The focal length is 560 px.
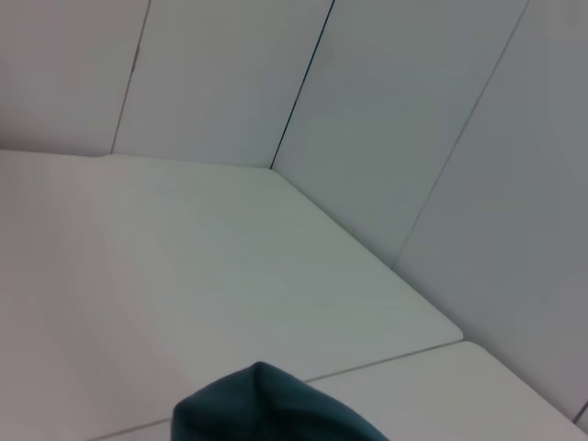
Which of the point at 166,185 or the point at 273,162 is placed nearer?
the point at 166,185

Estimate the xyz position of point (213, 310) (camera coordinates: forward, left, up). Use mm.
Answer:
(715, 95, -110)

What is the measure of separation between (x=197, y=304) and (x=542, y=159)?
0.554m

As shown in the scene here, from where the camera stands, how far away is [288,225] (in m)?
1.034

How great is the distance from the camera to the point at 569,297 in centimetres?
82.8

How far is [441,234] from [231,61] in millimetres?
501

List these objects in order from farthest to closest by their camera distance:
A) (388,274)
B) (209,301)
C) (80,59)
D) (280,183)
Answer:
1. (280,183)
2. (388,274)
3. (80,59)
4. (209,301)

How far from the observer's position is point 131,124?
100.3 cm

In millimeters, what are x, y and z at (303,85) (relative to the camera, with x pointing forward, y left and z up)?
(1200, -33, 296)

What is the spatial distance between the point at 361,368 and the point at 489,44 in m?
0.558

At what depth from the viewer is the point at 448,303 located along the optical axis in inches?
38.15

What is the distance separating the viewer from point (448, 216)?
0.964 meters

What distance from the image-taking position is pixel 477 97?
924mm

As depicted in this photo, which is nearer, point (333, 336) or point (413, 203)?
point (333, 336)

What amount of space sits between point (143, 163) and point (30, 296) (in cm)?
46.5

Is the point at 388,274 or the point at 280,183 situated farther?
the point at 280,183

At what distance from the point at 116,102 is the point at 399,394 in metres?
0.655

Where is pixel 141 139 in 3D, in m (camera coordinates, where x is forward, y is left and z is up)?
(1.031, 0.268, 0.156)

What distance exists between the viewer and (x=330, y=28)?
3.751 ft

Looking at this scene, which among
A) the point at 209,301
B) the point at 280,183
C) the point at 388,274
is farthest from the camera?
the point at 280,183

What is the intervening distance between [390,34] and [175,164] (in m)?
0.471

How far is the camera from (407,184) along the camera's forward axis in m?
1.023

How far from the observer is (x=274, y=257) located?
0.904 m
